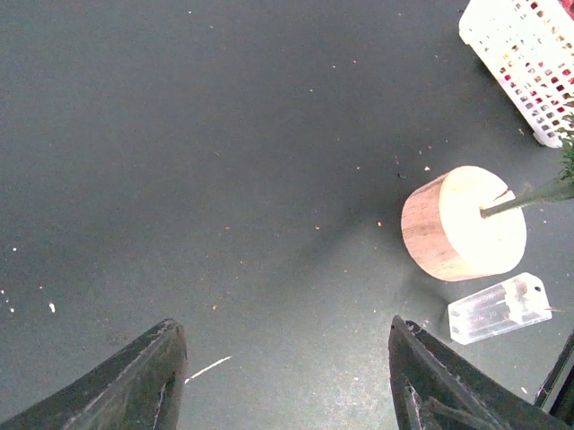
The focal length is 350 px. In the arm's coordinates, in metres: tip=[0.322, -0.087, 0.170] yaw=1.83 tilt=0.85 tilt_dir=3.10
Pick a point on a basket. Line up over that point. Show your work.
Basket: at (523, 38)
Spot straight below the gripper: (216, 343)
Offset right in the image ≈ 0.294 m
Offset up in the image ≈ 0.310 m
Image right, in the arm's axes = (cos(yaw), sin(yaw)) = (cos(1.83), sin(1.83)) = (-0.256, 0.967)
Image up, in the arm's axes = (-sin(yaw), cos(yaw)) = (-0.967, -0.256)
Move = offset right × image right + offset up × image up = 0.294 × (-0.256, 0.967) + 0.310 × (-0.967, -0.256) = (-0.375, 0.205) m
New position = tip + move = (0.322, -0.087) + (-0.375, 0.205) = (-0.053, 0.118) m
Distance to move = √((-0.375)² + 0.205²) = 0.427 m
Lined up to begin with (within 0.02 m)? 0.427 ≥ 0.02, so no
